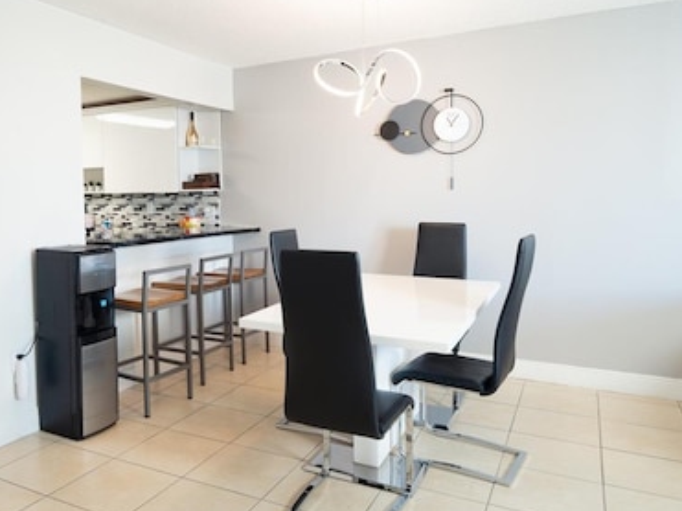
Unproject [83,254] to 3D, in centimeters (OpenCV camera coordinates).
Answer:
(-135, 0, 289)

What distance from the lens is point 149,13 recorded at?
3.33 meters

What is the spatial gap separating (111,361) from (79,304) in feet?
1.35

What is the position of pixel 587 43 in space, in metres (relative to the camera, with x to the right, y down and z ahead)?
(1.55, -1.37, 3.98)

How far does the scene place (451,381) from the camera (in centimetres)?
276

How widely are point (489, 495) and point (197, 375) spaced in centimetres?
220

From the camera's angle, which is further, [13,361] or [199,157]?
[199,157]

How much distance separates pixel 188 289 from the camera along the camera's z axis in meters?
3.64

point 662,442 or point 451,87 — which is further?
point 451,87

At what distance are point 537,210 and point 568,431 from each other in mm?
1469

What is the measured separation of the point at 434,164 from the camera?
14.5ft

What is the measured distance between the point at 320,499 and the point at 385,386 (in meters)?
0.66

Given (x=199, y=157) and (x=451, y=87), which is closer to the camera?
(x=451, y=87)

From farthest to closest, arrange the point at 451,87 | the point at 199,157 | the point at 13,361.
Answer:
the point at 199,157 → the point at 451,87 → the point at 13,361

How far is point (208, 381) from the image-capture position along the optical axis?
13.2 ft

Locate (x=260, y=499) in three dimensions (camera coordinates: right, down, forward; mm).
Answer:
(-356, 1031, 2525)

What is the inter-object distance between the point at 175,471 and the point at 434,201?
267 centimetres

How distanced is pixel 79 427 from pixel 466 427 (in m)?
2.09

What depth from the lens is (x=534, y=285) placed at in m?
4.25

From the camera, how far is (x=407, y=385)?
3123mm

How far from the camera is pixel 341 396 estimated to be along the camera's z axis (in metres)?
2.23

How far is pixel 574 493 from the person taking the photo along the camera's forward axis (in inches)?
108

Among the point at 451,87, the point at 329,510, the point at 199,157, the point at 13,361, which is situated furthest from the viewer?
the point at 199,157
